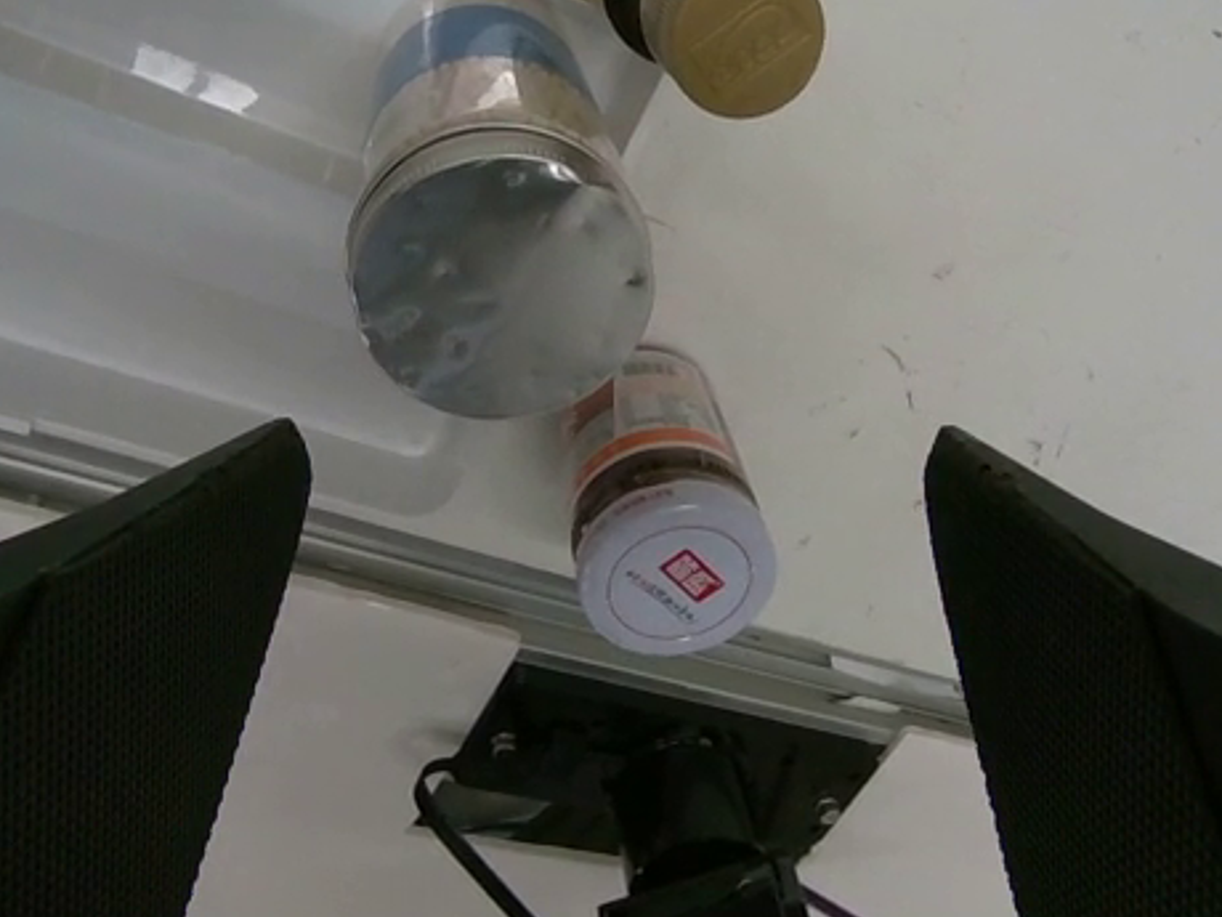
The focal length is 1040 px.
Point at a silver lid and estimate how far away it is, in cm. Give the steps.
Position in the image: (500, 248)
Edge pixels: (349, 272), (649, 272)
Span in the image = 649 - 349 = 300 px
Physical span ≈ 5.5 cm
Depth = focal length · physical span / span in the image = 1040 · 5.5 / 300 = 19.1 cm
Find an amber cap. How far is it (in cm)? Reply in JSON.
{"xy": [729, 17], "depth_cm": 17.3}
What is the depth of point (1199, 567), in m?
0.094
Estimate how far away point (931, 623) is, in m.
0.480
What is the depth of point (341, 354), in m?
0.361
